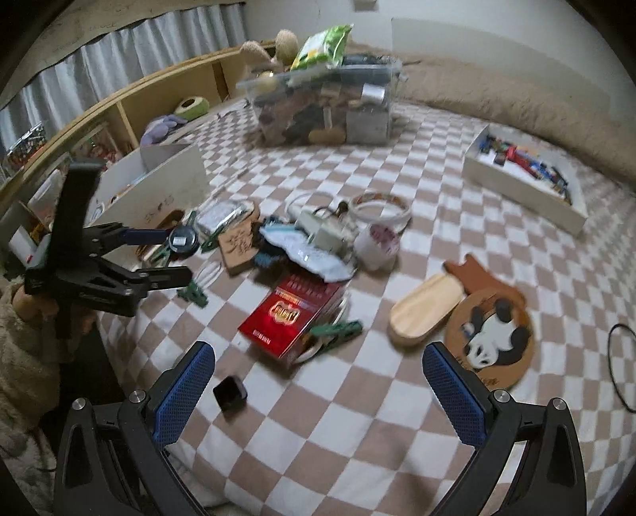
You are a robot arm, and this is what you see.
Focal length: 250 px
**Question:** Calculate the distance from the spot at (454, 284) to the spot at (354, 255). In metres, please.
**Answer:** 0.111 m

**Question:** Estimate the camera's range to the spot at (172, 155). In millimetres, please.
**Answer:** 409 mm

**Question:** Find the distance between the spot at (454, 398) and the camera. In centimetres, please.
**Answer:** 7.3 cm

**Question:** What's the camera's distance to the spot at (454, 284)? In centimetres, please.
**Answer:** 21.4 cm

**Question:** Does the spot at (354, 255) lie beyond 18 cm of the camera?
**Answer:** Yep

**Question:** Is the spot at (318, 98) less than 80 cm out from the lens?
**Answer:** Yep

